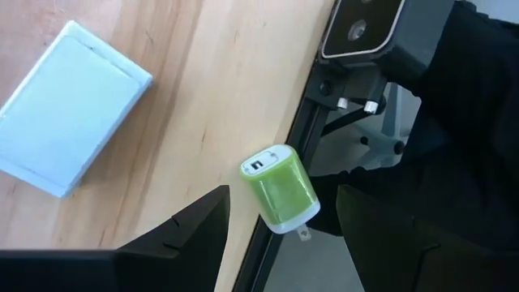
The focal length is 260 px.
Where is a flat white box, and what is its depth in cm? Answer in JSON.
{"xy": [69, 105], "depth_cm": 9.6}
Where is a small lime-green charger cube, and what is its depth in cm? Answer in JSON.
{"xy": [279, 188], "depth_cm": 12.2}
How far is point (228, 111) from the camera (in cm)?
13.2
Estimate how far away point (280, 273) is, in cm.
59.2
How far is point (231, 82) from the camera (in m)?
0.130
